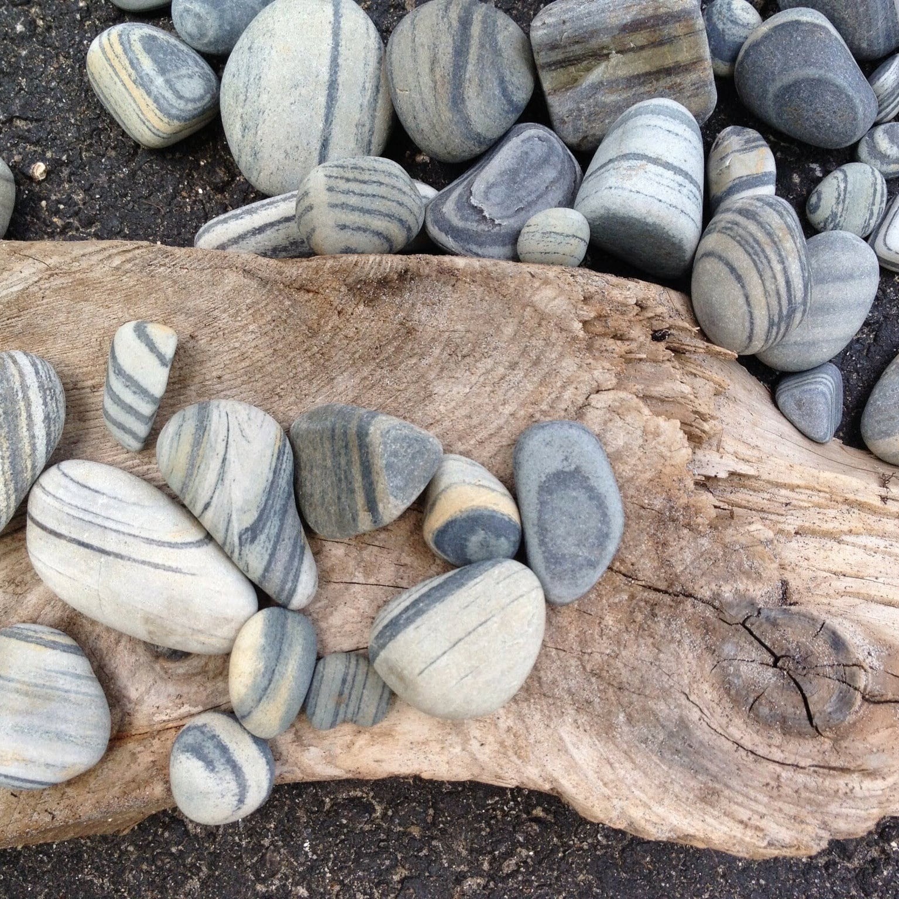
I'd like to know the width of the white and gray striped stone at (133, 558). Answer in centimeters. Approximately 4.5 cm
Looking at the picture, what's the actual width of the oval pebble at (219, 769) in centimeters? Approximately 3.3 cm
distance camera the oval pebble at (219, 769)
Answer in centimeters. Approximately 33.9 cm
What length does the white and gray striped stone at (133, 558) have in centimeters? Approximately 7.8 cm
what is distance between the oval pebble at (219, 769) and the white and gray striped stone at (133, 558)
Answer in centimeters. Approximately 7.1 cm
